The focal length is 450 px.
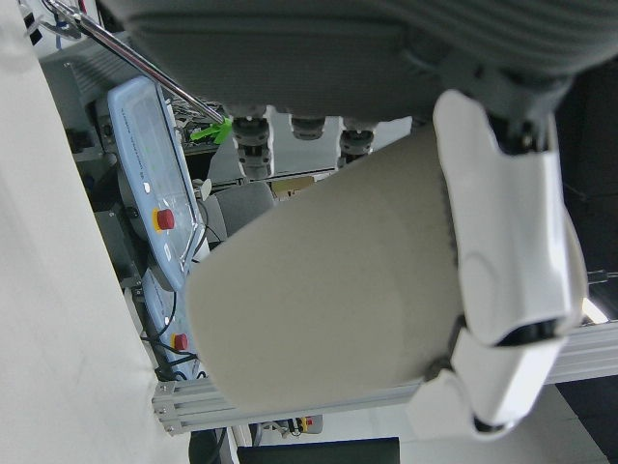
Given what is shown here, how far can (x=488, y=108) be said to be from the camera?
72mm

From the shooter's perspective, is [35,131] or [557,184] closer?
[557,184]

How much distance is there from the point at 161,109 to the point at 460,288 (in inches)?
28.24

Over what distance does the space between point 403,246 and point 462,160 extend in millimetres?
32

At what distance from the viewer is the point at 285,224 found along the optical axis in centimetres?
12.0

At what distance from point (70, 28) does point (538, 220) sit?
1.931 ft

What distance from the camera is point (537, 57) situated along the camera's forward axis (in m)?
0.063

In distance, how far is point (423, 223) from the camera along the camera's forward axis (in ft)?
0.346

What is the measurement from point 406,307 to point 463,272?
0.082 ft

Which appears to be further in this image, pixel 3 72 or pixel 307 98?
pixel 3 72

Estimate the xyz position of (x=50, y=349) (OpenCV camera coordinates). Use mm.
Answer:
(-217, 100, 373)

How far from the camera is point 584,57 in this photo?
0.064m

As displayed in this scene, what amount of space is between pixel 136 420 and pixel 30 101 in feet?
1.159

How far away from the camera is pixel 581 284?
0.088 m

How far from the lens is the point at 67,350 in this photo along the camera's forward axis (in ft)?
1.297

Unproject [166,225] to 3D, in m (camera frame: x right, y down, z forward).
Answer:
(-0.199, -0.006, 0.618)

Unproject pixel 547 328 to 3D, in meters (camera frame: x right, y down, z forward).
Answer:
(0.042, 0.017, 0.079)

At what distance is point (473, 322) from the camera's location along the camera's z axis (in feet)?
0.277

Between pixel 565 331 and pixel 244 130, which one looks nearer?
pixel 565 331

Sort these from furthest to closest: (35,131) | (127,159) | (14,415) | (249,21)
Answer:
(127,159) → (35,131) → (14,415) → (249,21)

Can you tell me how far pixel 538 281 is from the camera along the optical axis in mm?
75

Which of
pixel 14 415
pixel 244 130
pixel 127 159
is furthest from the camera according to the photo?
pixel 127 159

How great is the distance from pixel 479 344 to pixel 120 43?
641 mm
